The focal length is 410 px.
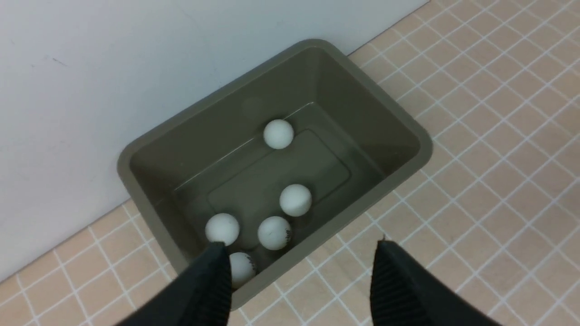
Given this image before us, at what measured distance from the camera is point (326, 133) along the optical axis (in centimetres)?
57.3

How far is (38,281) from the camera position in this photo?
19.37 inches

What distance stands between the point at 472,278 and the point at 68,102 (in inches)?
18.39

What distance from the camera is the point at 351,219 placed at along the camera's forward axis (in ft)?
1.374

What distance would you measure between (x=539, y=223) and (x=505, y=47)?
288 millimetres

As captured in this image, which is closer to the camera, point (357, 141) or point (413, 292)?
point (413, 292)

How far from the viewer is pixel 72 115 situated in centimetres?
39.7

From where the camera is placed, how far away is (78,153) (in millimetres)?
435

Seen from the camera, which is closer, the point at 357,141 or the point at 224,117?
the point at 224,117

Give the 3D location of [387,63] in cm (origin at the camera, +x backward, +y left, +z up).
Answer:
(-62.9, -14.7, 16.1)

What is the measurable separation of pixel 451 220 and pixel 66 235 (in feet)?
1.574

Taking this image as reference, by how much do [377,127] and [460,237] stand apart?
16.6 cm

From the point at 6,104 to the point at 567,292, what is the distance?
1.959 ft

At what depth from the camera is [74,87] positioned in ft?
1.236

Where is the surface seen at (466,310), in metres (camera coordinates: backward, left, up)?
(-0.081, -0.034, -0.028)

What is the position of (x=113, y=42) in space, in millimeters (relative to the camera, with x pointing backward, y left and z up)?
(-369, 160, 114)

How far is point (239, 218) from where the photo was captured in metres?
0.518

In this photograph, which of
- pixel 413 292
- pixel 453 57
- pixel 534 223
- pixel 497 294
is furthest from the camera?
pixel 453 57

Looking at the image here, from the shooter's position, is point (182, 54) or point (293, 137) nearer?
point (182, 54)

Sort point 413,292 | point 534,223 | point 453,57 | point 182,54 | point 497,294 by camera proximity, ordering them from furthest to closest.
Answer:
point 453,57 → point 534,223 → point 497,294 → point 182,54 → point 413,292

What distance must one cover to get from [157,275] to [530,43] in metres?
0.634

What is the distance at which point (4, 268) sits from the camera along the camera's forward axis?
48.3 centimetres

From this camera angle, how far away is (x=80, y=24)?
0.338 m
